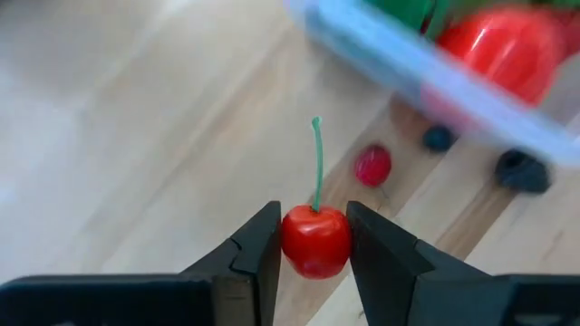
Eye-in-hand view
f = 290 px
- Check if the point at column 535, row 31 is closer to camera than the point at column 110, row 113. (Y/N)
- Y
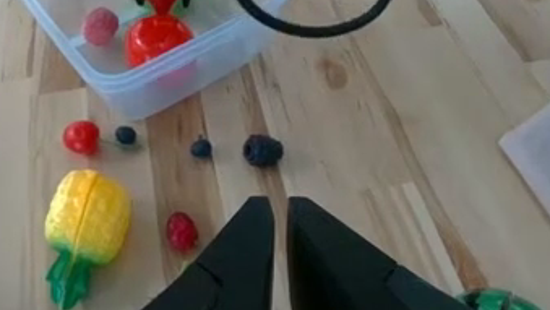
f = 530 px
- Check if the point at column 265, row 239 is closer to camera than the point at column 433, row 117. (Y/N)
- Y
